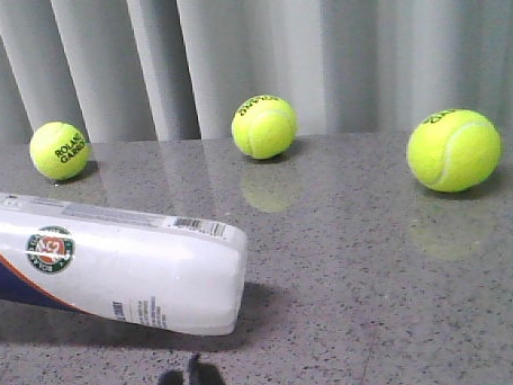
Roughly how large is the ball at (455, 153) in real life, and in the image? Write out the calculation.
Actual span ≈ 6.5 cm
Edges: (436, 114), (472, 186)
Apparent span = √((472 - 436)² + (186 - 114)²) = 80 px
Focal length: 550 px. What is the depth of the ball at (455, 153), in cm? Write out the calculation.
Depth = focal length · actual span / apparent span = 550 · 6.5 / 80 = 44.7 cm
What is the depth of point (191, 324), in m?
0.322
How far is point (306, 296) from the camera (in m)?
0.382
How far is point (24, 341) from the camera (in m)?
0.400
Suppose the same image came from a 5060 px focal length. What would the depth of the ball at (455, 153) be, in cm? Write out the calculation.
Depth = focal length · actual span / apparent span = 5060 · 6.5 / 80 = 411.1 cm
